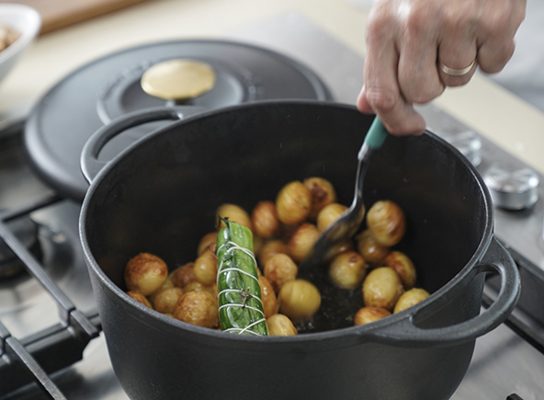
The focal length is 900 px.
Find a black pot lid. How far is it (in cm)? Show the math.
Pixel: (126, 96)
Edges: (27, 137), (302, 65)
Size in the image = sqrt((302 - 27)^2 + (137 - 65)^2) = 284 px
True size ≈ 23.4 cm
Distance from the camera = focal length * true size / size in the image = 900 * 23.4 / 284 = 74.2 cm
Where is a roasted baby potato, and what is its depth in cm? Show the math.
Pixel: (386, 222)
Edges: (379, 200), (394, 245)
Size in the image = sqrt((394 - 379)^2 + (245 - 200)^2) = 47 px
True size ≈ 3.2 cm
Distance from the camera = focal length * true size / size in the image = 900 * 3.2 / 47 = 61.3 cm
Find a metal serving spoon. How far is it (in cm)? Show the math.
Pixel: (354, 211)
Edges: (321, 264), (383, 126)
Size in the image = sqrt((383 - 321)^2 + (264 - 126)^2) = 151 px
True size ≈ 10.7 cm
Distance from the camera = focal length * true size / size in the image = 900 * 10.7 / 151 = 63.8 cm
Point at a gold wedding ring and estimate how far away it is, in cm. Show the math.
Pixel: (455, 71)
Edges: (441, 70), (471, 68)
Size in the image = sqrt((471 - 441)^2 + (70 - 68)^2) = 30 px
True size ≈ 1.8 cm
Distance from the camera = focal length * true size / size in the image = 900 * 1.8 / 30 = 54.0 cm
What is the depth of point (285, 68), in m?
0.77
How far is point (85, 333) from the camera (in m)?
0.58
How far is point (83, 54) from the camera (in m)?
0.89
